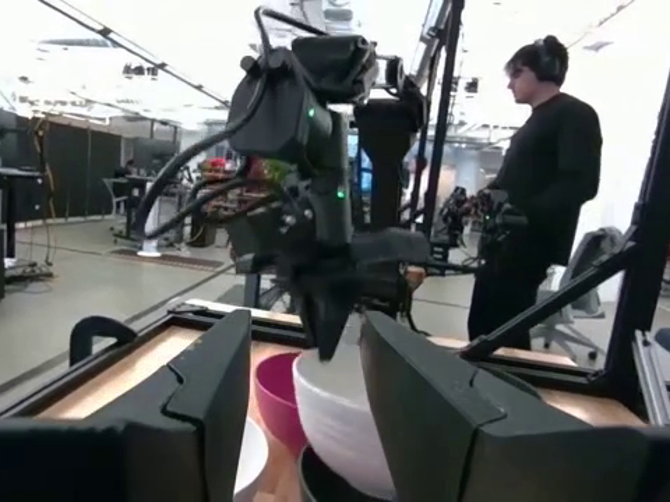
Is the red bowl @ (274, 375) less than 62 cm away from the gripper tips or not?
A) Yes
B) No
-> A)
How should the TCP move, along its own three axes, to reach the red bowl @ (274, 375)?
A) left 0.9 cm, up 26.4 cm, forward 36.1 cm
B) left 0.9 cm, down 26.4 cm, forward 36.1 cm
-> B)
